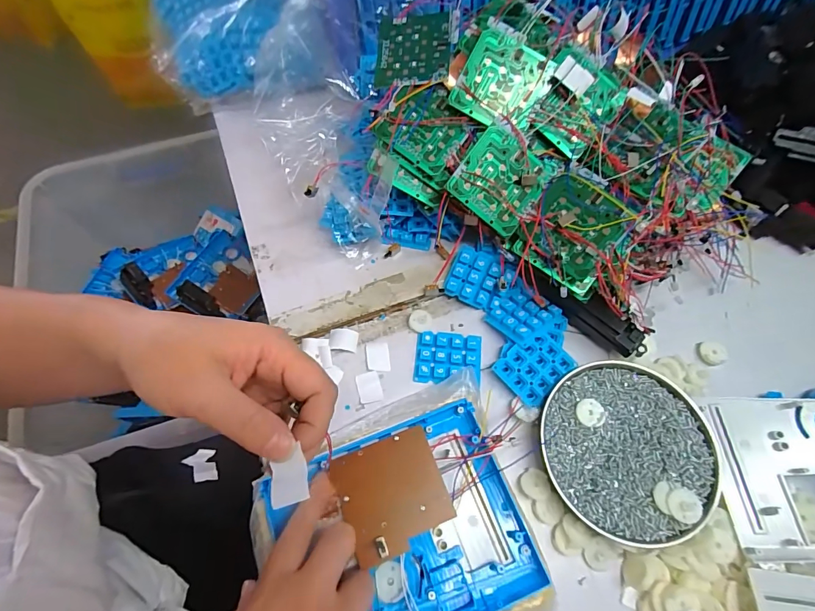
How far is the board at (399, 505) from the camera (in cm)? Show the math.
Edges: (363, 447), (405, 551)
Real span ≈ 8.0 cm
Span in the image = √((405 - 363)² + (551 - 447)²) = 112 px
Focal length ≈ 410 px
Depth = focal length × real span / span in the image = 410 × 8.0 / 112 = 29.3 cm
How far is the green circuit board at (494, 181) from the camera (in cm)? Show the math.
Edges: (516, 137), (462, 204)
Real span ≈ 7.4 cm
Span in the image = √((516 - 462)² + (204 - 137)²) = 86 px
Depth = focal length × real span / span in the image = 410 × 7.4 / 86 = 35.3 cm
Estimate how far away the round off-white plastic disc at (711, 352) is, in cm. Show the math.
Edges: (696, 354), (727, 354)
Real span ≈ 2.9 cm
Span in the image = 727 - 696 = 31 px
Depth = focal length × real span / span in the image = 410 × 2.9 / 31 = 38.4 cm
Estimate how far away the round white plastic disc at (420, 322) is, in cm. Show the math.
Edges: (407, 321), (432, 321)
Real span ≈ 2.3 cm
Span in the image = 432 - 407 = 25 px
Depth = focal length × real span / span in the image = 410 × 2.3 / 25 = 37.7 cm
